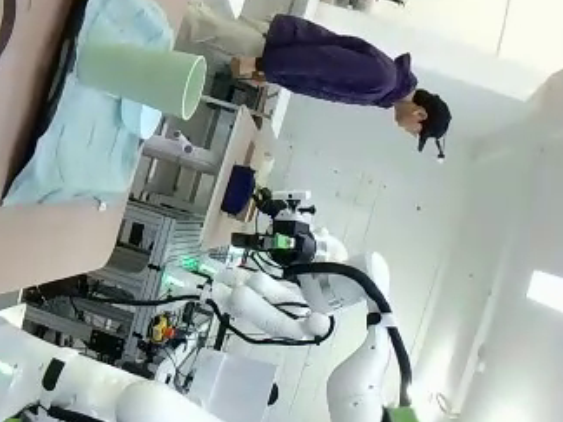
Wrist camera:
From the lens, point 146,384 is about 98.5cm away.
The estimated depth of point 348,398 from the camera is 119.6cm.
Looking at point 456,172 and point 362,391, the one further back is point 456,172.
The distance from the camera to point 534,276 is 343.3cm.
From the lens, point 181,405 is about 96.9cm away.
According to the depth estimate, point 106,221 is 113.2cm from the camera.
